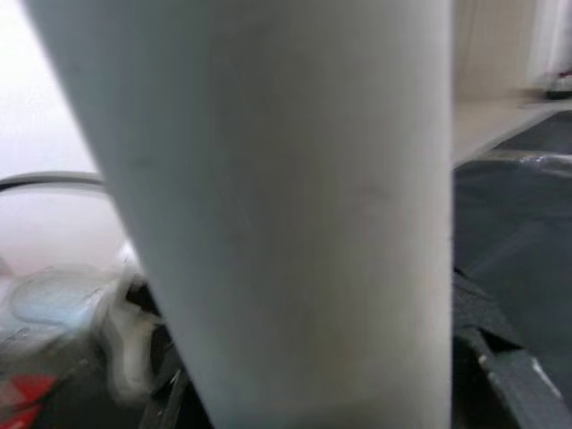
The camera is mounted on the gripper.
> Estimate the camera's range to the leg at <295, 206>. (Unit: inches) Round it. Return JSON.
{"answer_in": 2}
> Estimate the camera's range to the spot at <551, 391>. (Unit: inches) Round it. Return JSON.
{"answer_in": 2}
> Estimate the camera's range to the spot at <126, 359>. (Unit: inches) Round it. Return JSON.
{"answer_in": 8}
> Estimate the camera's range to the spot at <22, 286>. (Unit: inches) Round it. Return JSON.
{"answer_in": 10}
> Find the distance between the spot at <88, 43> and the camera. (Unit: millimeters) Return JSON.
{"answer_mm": 39}
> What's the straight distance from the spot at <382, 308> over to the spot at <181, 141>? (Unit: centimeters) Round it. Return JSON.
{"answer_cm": 4}
